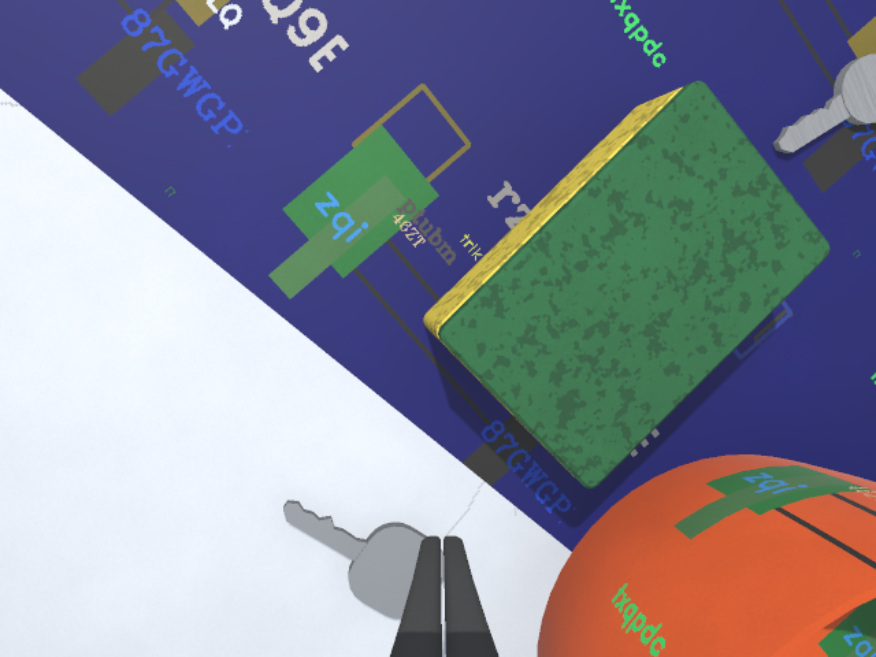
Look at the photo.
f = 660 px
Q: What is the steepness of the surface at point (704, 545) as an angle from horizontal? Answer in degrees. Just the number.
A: 86
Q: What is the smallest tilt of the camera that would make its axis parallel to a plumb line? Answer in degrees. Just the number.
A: 12
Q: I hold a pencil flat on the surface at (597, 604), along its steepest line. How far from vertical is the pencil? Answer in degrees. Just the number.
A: 6
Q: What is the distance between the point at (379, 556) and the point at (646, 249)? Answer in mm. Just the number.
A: 122
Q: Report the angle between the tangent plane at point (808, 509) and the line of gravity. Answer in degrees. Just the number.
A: 3
